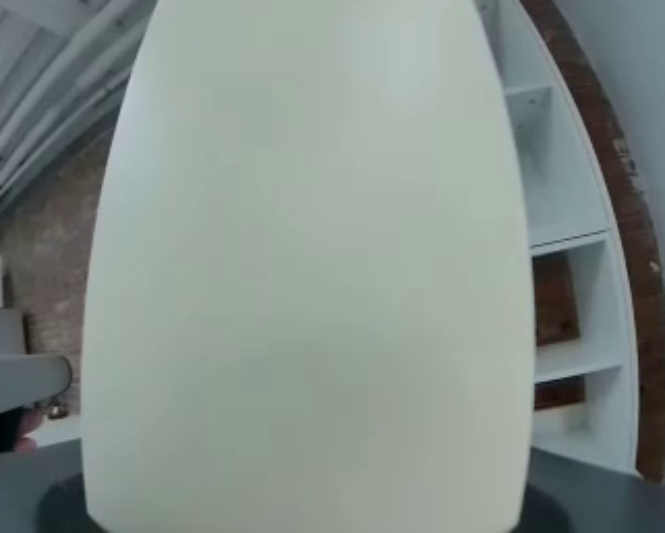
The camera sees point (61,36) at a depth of 1.034 m.
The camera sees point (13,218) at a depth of 2.025 m.
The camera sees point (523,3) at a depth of 0.902 m.
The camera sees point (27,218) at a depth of 1.886 m.
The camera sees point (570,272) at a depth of 0.745 m.
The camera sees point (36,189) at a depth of 1.864 m.
